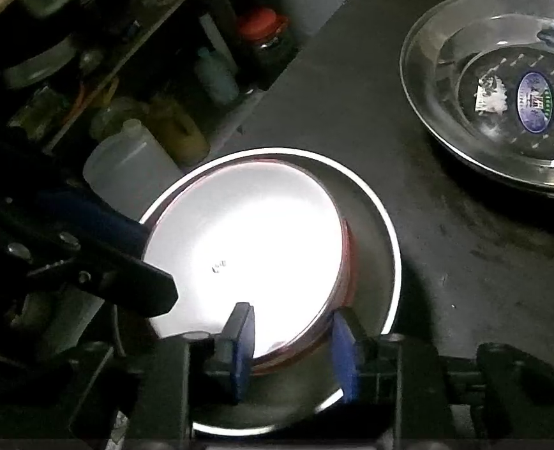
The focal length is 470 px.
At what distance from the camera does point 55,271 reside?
129mm

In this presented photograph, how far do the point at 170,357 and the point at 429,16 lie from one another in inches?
10.51

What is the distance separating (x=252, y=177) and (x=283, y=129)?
0.13 m

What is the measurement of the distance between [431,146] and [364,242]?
0.12 m

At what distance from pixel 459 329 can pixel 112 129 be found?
1.10m

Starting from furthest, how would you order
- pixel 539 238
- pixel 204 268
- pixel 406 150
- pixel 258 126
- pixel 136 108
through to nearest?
pixel 136 108
pixel 258 126
pixel 406 150
pixel 539 238
pixel 204 268

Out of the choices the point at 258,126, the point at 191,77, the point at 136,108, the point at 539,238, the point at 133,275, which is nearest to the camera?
the point at 133,275

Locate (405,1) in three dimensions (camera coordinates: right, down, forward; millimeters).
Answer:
(99, -173, 331)

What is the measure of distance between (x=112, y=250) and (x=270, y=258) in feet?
0.19

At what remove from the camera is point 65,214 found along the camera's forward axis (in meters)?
0.18

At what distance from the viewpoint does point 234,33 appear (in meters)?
1.30

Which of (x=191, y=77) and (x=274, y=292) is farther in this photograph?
(x=191, y=77)

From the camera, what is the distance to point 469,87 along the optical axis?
26.1 centimetres

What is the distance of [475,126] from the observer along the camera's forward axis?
0.811 feet

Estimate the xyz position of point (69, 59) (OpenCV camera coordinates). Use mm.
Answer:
(-488, -382, 988)

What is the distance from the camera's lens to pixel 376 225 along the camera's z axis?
0.17 m

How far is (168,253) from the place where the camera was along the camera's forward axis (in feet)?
0.61

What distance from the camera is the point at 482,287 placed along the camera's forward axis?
217 millimetres

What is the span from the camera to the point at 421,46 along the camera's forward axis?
264 mm

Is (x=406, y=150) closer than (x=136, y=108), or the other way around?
(x=406, y=150)

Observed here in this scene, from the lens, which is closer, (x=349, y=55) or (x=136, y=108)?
(x=349, y=55)

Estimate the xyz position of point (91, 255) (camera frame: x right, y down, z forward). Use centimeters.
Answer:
(-6.0, 1.0, 14.6)

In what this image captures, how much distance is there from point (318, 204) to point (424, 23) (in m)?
0.17
